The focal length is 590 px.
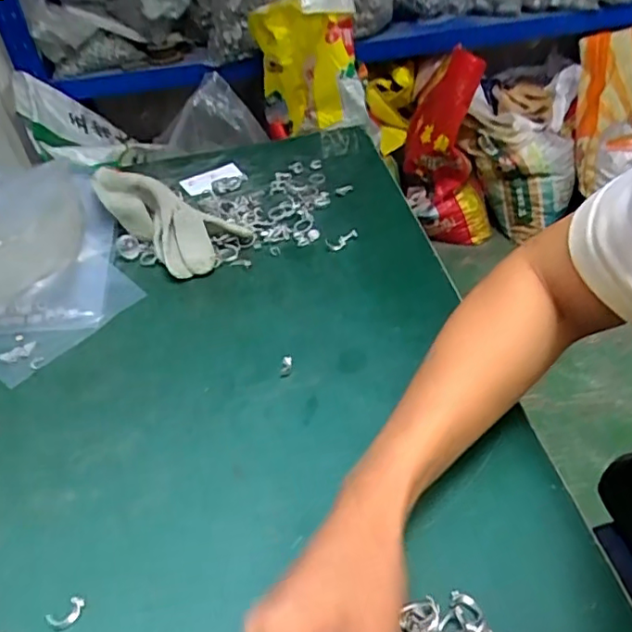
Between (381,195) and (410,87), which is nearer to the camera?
(381,195)

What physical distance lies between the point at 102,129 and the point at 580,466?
64.53 inches

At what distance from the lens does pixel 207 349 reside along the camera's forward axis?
51.0cm

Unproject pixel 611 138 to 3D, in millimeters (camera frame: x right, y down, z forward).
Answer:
(815, -490, 1616)

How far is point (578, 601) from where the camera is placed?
322 millimetres

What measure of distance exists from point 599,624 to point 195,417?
0.978 feet

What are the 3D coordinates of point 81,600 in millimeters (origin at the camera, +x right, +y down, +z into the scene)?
(-140, 170, 350)

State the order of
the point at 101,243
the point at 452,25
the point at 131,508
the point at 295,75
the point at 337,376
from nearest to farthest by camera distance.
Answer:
the point at 131,508, the point at 337,376, the point at 101,243, the point at 295,75, the point at 452,25

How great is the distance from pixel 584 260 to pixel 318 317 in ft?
0.82

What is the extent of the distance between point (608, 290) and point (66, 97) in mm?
1672

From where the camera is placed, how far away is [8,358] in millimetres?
523

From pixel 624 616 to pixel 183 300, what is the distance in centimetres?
43.8

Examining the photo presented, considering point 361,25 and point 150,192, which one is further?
point 361,25

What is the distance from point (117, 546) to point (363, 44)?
1.60 meters

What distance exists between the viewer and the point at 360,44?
5.425 feet

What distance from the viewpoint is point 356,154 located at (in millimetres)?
763

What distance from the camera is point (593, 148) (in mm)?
1671

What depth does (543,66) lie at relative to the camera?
198.2cm

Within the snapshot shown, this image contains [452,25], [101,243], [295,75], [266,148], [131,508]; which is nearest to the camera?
[131,508]

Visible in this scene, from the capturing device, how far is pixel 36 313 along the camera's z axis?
0.56 m

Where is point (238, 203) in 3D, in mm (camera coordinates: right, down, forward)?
(-91, -133, 691)

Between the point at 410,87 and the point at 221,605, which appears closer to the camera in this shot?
the point at 221,605

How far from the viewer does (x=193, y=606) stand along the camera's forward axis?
0.35 m
